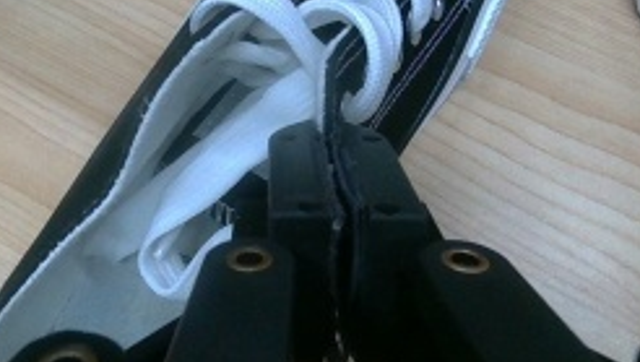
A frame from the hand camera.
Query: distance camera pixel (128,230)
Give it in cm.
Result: approx. 12.9 cm
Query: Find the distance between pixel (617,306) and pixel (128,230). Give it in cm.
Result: approx. 14.9 cm
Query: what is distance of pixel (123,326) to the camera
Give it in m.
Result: approx. 0.131 m
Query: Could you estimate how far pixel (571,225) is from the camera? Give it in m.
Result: approx. 0.193 m
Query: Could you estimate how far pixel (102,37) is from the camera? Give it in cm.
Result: approx. 20.1 cm
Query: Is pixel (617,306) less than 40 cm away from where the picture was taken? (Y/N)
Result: Y
